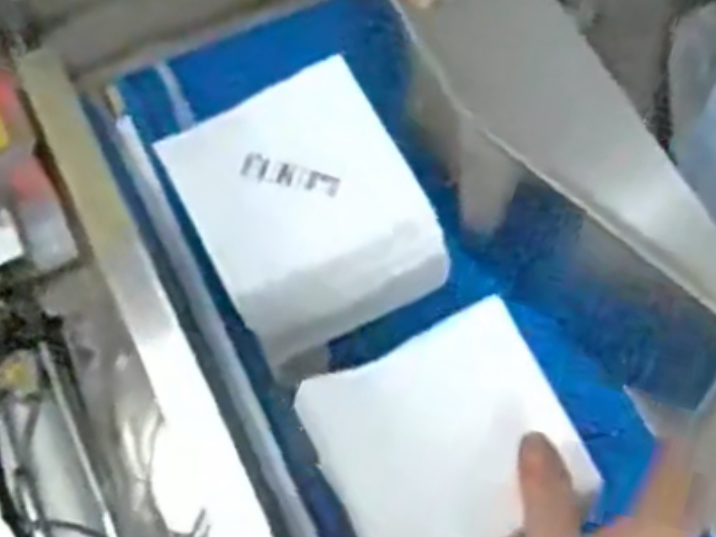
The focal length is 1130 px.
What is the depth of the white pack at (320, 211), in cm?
63.0
